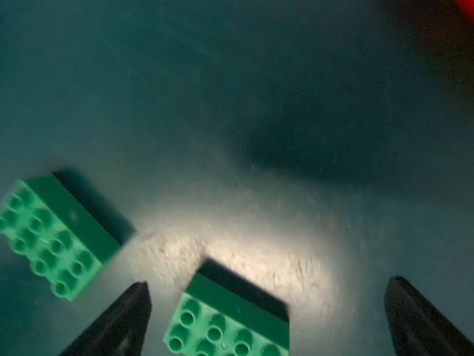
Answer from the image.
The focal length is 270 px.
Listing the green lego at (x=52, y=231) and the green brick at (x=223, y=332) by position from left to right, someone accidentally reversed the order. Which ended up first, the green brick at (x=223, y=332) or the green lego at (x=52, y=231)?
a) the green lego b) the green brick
b
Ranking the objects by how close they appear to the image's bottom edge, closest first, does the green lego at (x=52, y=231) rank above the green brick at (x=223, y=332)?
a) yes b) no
b
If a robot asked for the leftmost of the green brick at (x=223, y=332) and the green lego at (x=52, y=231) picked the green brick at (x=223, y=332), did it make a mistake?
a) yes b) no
a
